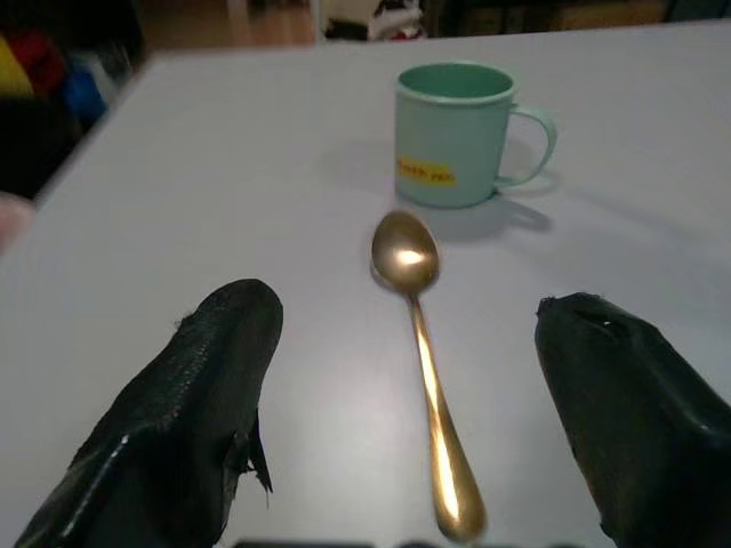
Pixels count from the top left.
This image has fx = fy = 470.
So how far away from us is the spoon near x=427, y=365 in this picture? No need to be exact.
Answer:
23 cm
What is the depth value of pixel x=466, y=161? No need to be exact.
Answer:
31 cm
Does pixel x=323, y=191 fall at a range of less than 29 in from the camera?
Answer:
yes
